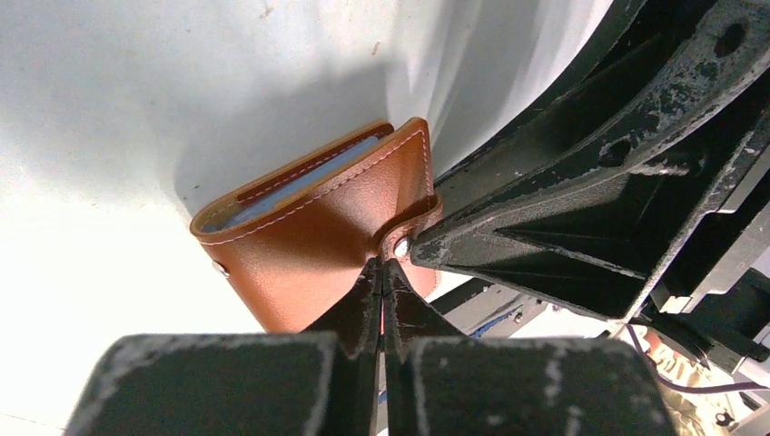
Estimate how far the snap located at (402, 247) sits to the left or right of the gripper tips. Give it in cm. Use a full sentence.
To be in line with the snap located at (402, 247), the fingertips should slide 0.7 cm right.
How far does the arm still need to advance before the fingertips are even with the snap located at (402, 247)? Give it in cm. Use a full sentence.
Projected onto the approach axis, the distance from the fingertips to the snap located at (402, 247) comes to 0.5 cm.
